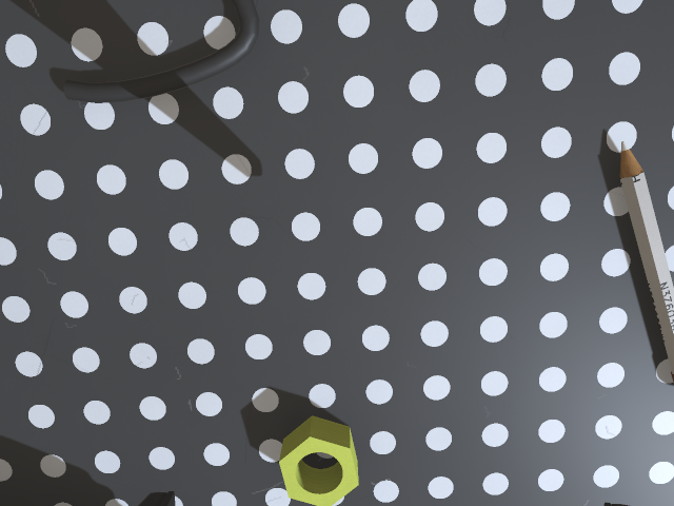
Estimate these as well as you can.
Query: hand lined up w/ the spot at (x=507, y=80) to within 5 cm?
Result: no
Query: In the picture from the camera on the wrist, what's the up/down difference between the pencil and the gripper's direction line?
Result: Go 4.3 cm up.
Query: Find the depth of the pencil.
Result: That's 15.5 cm.
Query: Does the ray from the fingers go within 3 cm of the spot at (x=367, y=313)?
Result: yes
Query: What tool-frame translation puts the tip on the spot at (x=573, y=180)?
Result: Shift 6.7 cm to the right, 6.4 cm up and 7.4 cm forward.
